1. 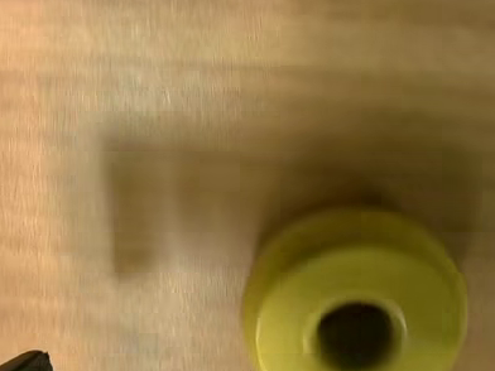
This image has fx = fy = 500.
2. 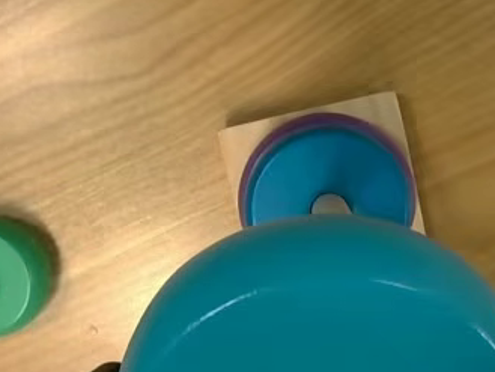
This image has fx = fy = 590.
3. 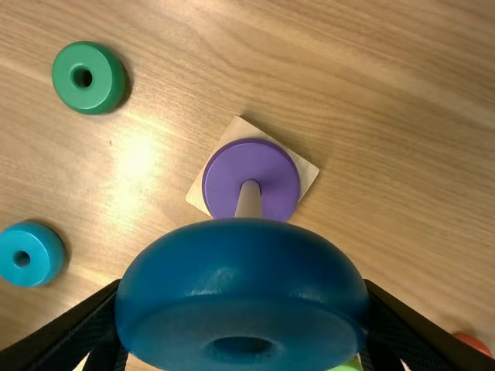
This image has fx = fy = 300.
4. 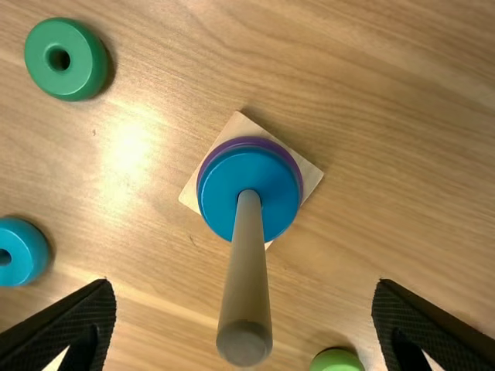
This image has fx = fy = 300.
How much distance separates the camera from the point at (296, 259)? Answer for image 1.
Maybe 9.5 centimetres.

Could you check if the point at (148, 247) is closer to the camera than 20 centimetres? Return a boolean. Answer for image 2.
False

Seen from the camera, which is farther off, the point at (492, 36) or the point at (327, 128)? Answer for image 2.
It's the point at (492, 36).

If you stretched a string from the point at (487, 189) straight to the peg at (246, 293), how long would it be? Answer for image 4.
The distance is about 26.1 centimetres.

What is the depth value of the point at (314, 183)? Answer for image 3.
26.8 centimetres from the camera.

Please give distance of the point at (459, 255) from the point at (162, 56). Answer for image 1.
About 8.0 centimetres apart.

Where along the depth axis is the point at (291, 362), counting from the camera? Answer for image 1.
Roughly 10.0 centimetres.

